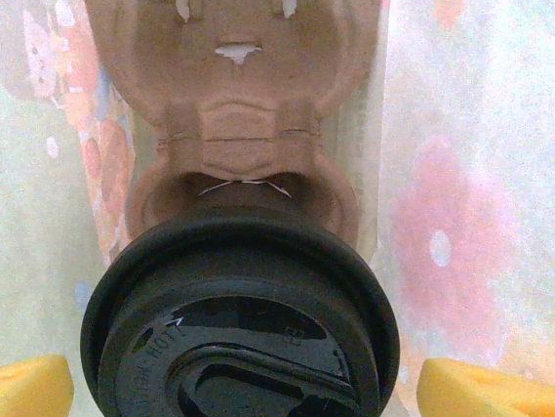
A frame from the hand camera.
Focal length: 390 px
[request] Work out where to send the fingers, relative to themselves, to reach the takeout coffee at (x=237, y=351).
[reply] 0.1 inches to the left, 0.3 inches up, 0.0 inches forward
